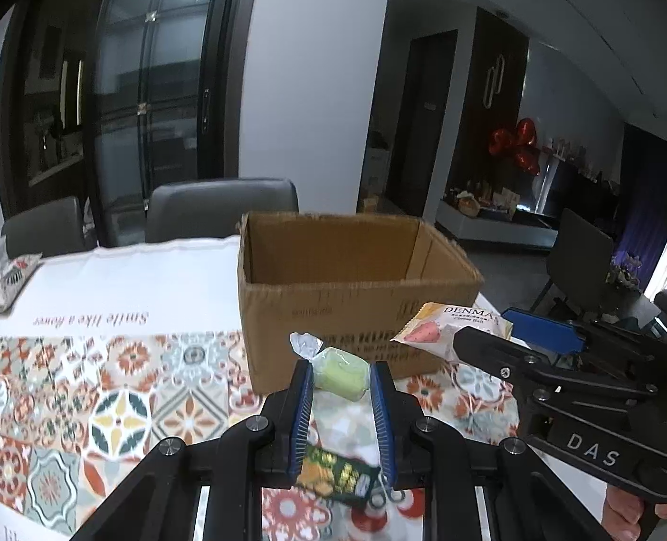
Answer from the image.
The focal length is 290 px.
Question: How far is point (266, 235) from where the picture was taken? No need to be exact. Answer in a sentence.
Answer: I'd say 34 cm.

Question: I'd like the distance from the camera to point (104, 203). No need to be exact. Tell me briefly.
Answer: Maybe 120 cm.

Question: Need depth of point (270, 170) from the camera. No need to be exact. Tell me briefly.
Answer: About 128 cm.

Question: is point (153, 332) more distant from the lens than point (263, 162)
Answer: no

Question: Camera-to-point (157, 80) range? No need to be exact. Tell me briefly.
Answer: 97 cm.

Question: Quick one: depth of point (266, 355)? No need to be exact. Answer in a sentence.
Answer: I'd say 26 cm.

